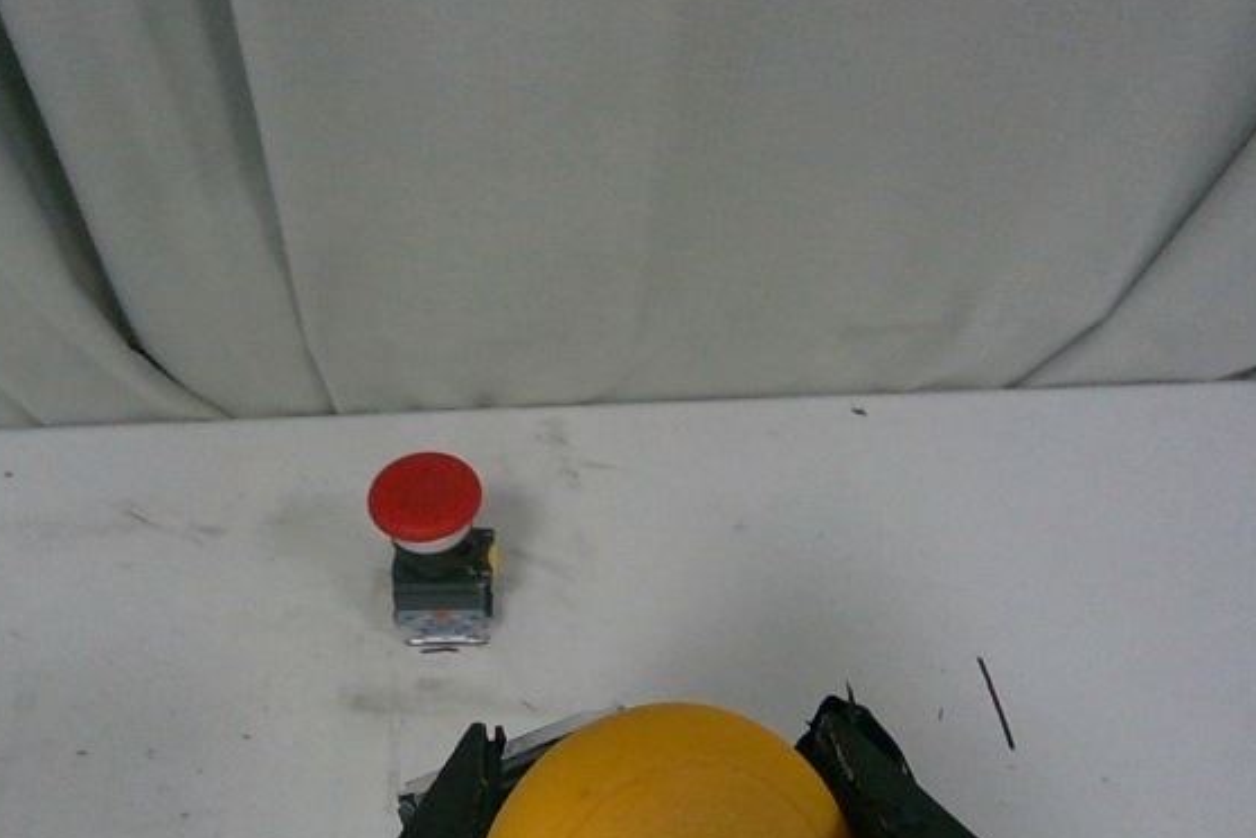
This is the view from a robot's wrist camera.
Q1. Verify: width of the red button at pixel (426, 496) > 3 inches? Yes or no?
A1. no

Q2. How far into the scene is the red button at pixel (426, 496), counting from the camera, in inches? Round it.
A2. 12 inches

